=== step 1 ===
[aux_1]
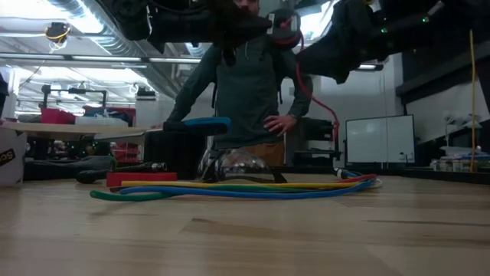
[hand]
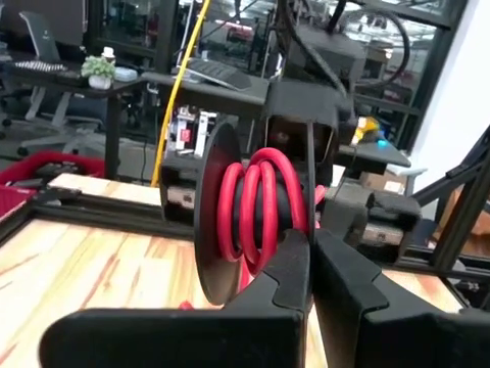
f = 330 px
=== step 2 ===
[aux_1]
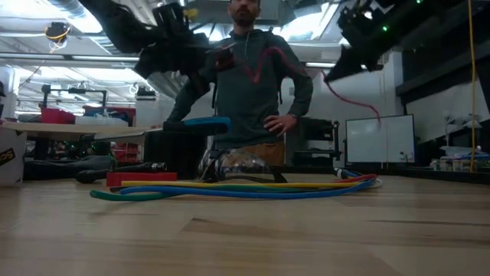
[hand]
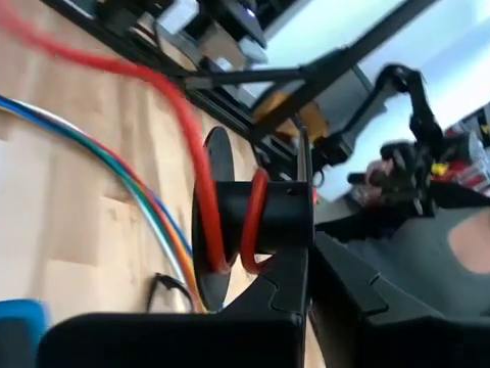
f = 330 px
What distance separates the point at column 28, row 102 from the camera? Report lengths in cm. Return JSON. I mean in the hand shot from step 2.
{"result_cm": 35.7}
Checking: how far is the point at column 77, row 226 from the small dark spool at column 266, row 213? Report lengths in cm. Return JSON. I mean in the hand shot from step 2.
{"result_cm": 26.4}
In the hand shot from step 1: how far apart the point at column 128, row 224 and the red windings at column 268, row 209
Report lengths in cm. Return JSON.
{"result_cm": 49.5}
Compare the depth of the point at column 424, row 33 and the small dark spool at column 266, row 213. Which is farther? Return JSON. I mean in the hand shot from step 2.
{"result": "point at column 424, row 33"}
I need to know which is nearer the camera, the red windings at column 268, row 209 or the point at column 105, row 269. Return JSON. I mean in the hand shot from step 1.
{"result": "red windings at column 268, row 209"}
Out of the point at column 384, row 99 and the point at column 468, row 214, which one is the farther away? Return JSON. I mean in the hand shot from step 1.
{"result": "point at column 384, row 99"}
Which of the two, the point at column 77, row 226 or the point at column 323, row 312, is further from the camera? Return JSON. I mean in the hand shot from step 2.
{"result": "point at column 77, row 226"}
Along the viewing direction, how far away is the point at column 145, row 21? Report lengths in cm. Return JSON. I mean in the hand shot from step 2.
{"result_cm": 63.9}
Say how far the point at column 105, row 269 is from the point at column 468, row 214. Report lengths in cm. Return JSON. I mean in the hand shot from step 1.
{"result_cm": 59.8}
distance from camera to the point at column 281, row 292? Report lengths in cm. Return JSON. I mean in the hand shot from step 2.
{"result_cm": 6.3}
